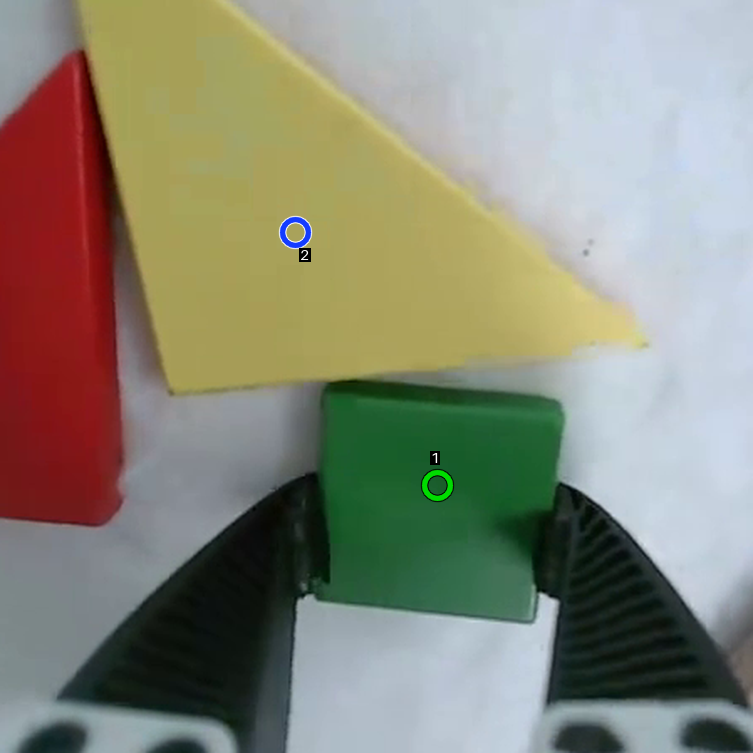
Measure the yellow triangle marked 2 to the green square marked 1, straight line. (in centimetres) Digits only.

4

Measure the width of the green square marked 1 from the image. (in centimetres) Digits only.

4

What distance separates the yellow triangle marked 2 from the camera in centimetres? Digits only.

11

